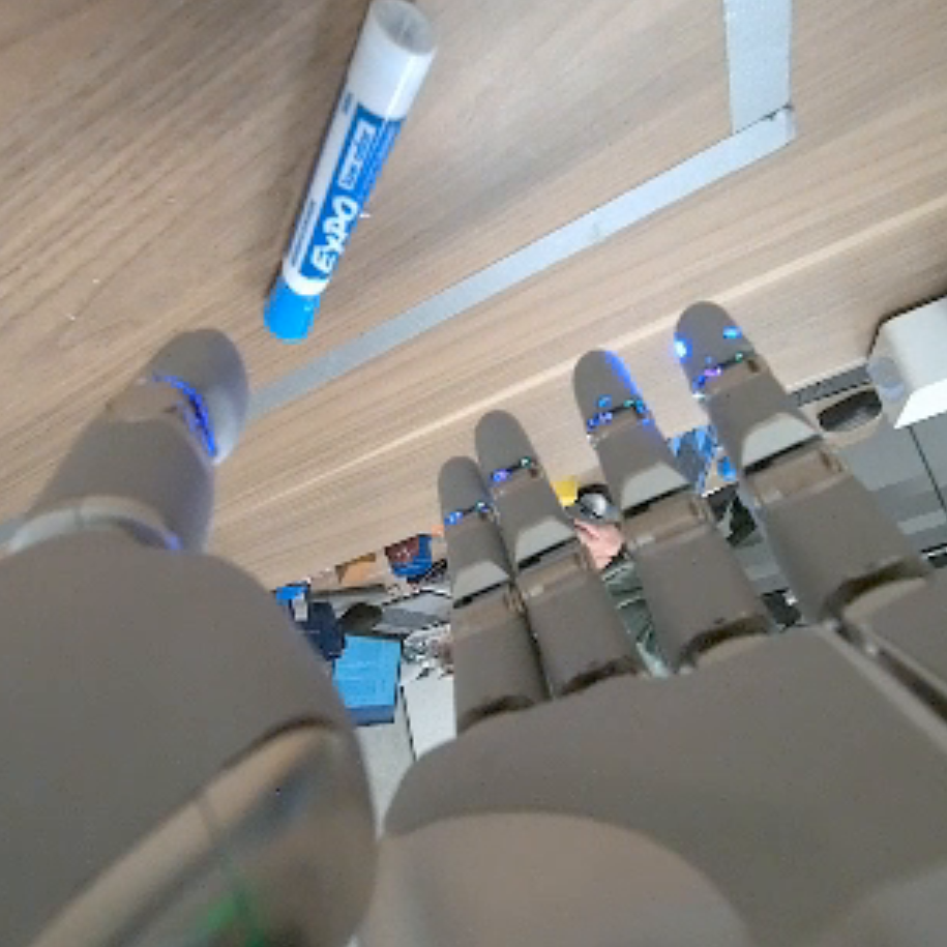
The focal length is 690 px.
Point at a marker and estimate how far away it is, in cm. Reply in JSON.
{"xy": [343, 169], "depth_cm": 20.3}
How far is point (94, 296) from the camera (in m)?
0.25
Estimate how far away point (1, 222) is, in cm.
21.1
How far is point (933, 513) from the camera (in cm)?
180.1
